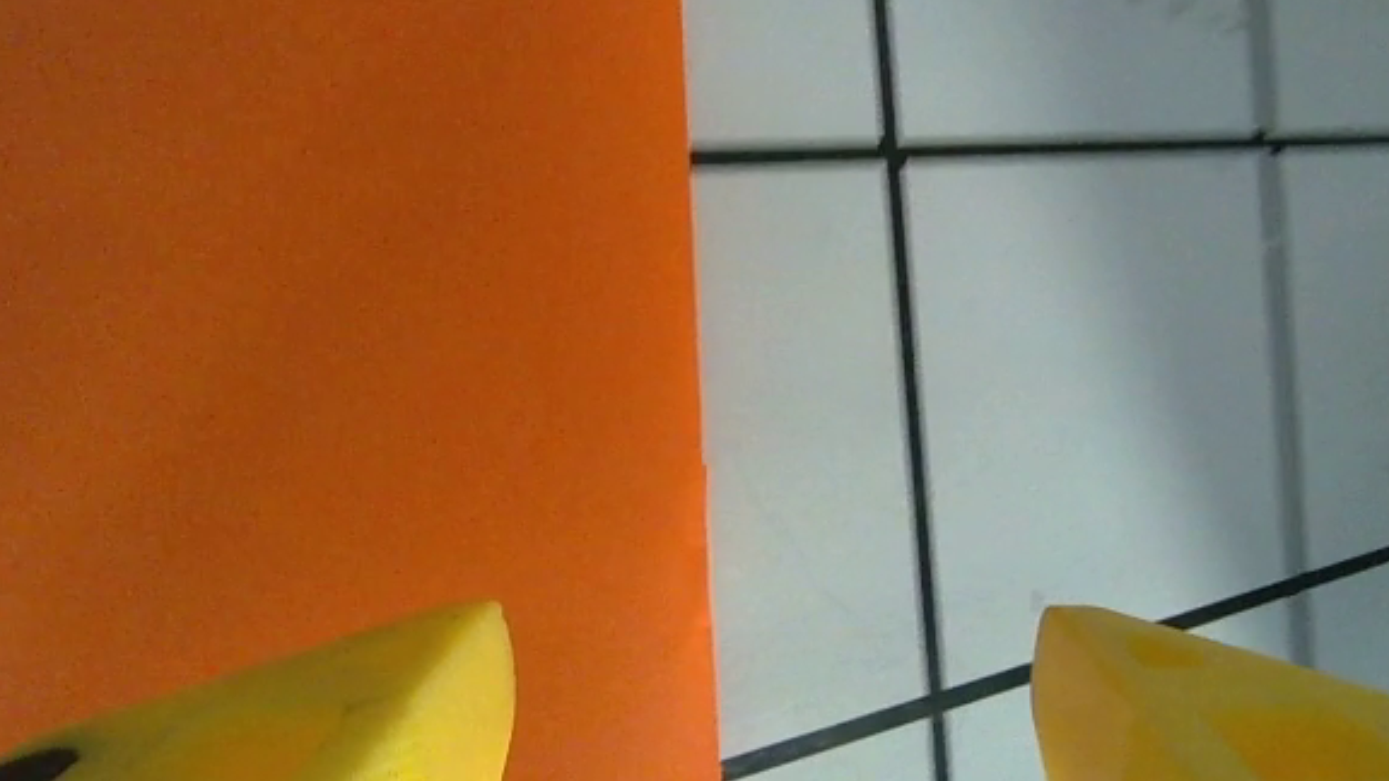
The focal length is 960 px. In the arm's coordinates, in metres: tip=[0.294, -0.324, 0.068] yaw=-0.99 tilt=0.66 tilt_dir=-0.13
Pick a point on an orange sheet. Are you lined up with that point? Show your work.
Orange sheet: pixel (343, 309)
Spot straight below the gripper: (593, 537)
Error right in the image ≈ -0.036 m
Error up in the image ≈ 0.034 m
Image right, in the arm's axes = (cos(yaw), sin(yaw)) = (cos(-0.99), sin(-0.99)) = (0.549, -0.836)
Image up, in the arm's axes = (-sin(yaw), cos(yaw)) = (0.836, 0.549)
Move = error right × image right + error up × image up = -0.036 × (0.549, -0.836) + 0.034 × (0.836, 0.549) = (0.009, 0.049) m
New position = tip + move = (0.294, -0.324) + (0.009, 0.049) = (0.303, -0.275) m
Length of the move = √(0.009² + 0.049²) = 0.050 m
Lined up (within 0.02 m)? 0.050 ≥ 0.02, so no
